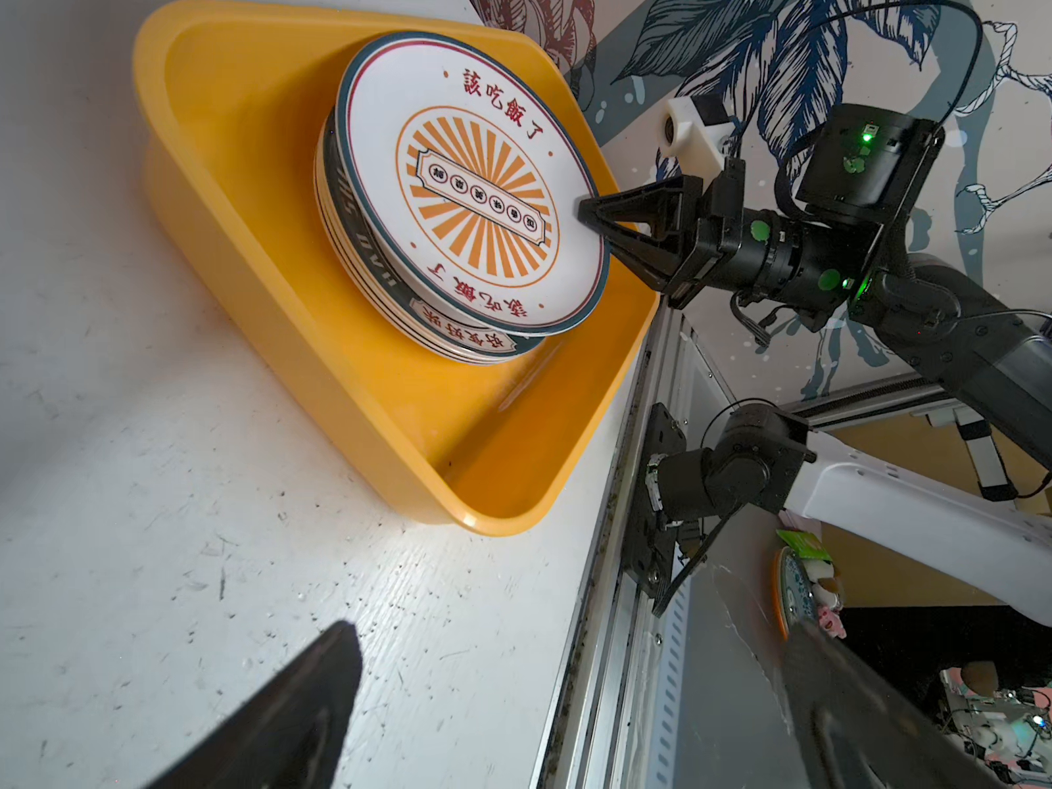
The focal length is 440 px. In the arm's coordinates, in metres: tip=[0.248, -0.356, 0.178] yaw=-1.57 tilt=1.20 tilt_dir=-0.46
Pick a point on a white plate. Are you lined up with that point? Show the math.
White plate: at (470, 179)
Going straight down, the gripper lands at: (271, 653)
Gap right in the picture ≈ 0.012 m
Gap up in the picture ≈ 0.230 m
Picture right, in the arm's axes = (cos(yaw), sin(yaw)) = (cos(-1.57), sin(-1.57)) = (0.001, -1.000)
Picture up, in the arm's axes = (-sin(yaw), cos(yaw)) = (1.000, 0.001)
Move = gap right × picture right + gap up × picture up = 0.012 × (0.001, -1.000) + 0.230 × (1.000, 0.001) = (0.230, -0.012) m
Target = tip + move = (0.248, -0.356) + (0.230, -0.012) = (0.478, -0.368) m
Distance to move = √(0.230² + (-0.012)²) = 0.230 m
Lined up (within 0.02 m)? 0.230 ≥ 0.02, so no
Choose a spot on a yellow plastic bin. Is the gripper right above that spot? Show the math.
Yellow plastic bin: at (465, 442)
Going straight down, the gripper lands at: (271, 653)
Gap right in the picture ≈ 0.082 m
Gap up in the picture ≈ 0.115 m
Picture right, in the arm's axes = (cos(yaw), sin(yaw)) = (cos(-1.57), sin(-1.57)) = (0.001, -1.000)
Picture up, in the arm's axes = (-sin(yaw), cos(yaw)) = (1.000, 0.001)
Move = gap right × picture right + gap up × picture up = 0.082 × (0.001, -1.000) + 0.115 × (1.000, 0.001) = (0.115, -0.082) m
Target = tip + move = (0.248, -0.356) + (0.115, -0.082) = (0.363, -0.438) m
Distance to move = √(0.115² + (-0.082)²) = 0.141 m
Lined up (within 0.02 m)? 0.141 ≥ 0.02, so no
